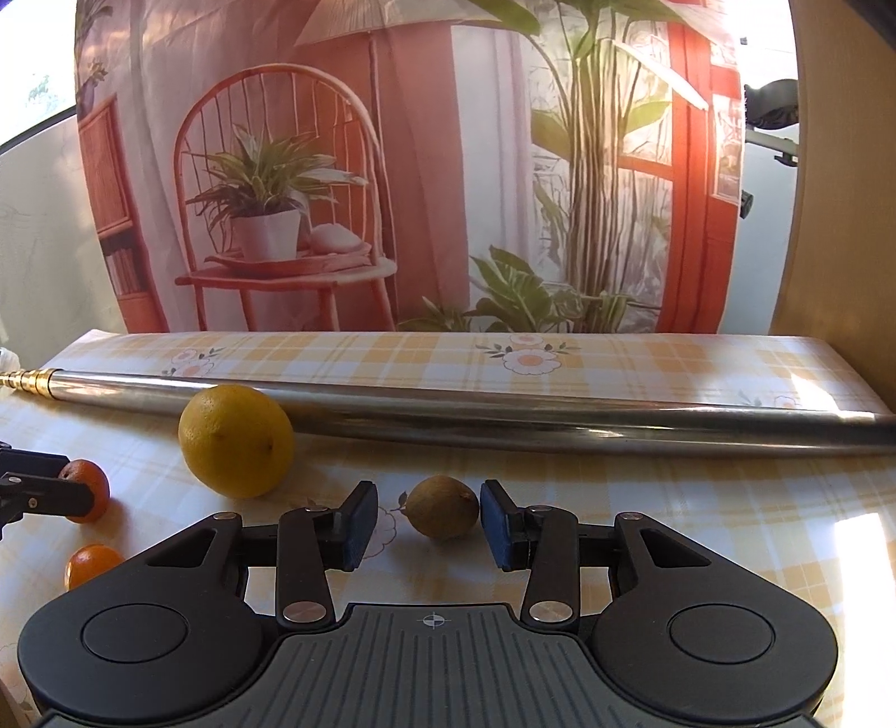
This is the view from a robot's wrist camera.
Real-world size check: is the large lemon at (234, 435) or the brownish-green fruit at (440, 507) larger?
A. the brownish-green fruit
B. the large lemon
B.
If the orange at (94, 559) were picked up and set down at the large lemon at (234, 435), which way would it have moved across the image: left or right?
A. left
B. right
B.
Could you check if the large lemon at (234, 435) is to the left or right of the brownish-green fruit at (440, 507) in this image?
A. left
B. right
A.
